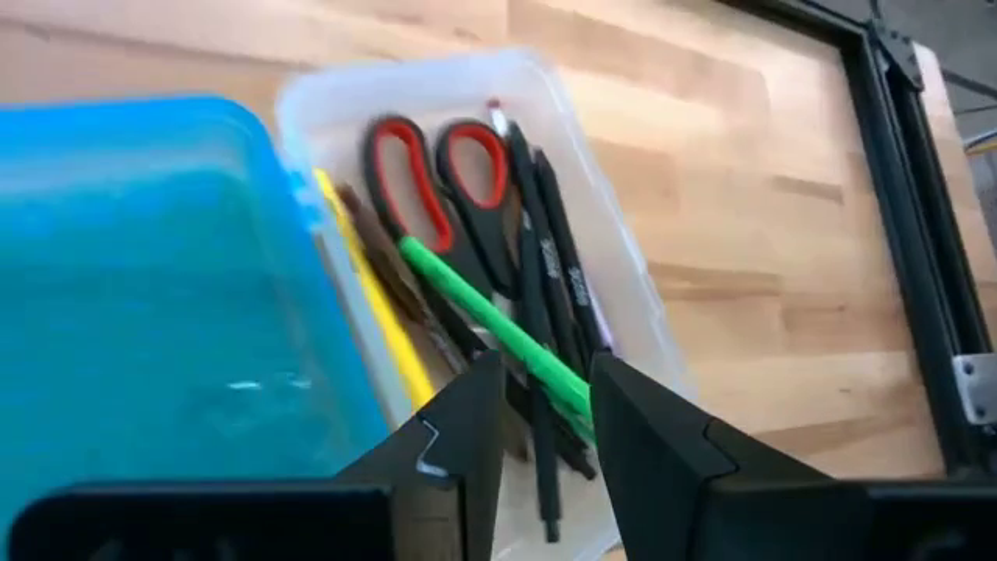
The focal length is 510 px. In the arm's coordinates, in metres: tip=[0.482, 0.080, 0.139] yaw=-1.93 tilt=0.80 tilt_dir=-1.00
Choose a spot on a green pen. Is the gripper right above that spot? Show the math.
Green pen: at (485, 304)
Spot straight below the gripper: (405, 393)
Gap right in the image ~ 0.034 m
Gap up in the image ~ 0.037 m
Image right, in the arm's axes = (cos(yaw), sin(yaw)) = (cos(-1.93), sin(-1.93)) = (-0.352, -0.936)
Image up, in the arm's axes = (-sin(yaw), cos(yaw)) = (0.936, -0.352)
Move = gap right * image right + gap up * image up = 0.034 * (-0.352, -0.936) + 0.037 * (0.936, -0.352) = (0.023, -0.045) m
Goal = tip + move = (0.482, 0.080) + (0.023, -0.045) = (0.505, 0.035) m
Distance to move = sqrt(0.023**2 + (-0.045)**2) = 0.051 m
Lined up (within 0.02 m)? 0.051 >= 0.02, so no
